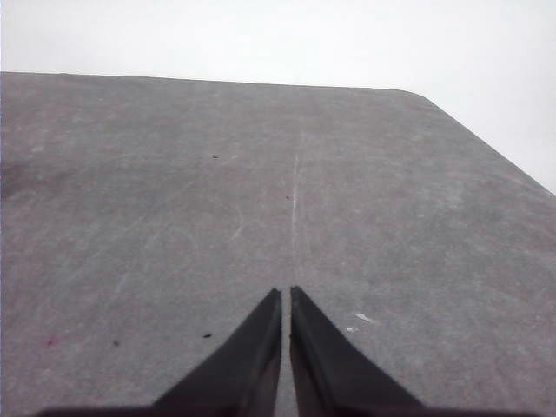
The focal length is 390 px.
range to the point at (142, 69) - 65 cm
depth at the point at (16, 60) - 63 cm
camera-to-point at (234, 114) distance - 56 cm
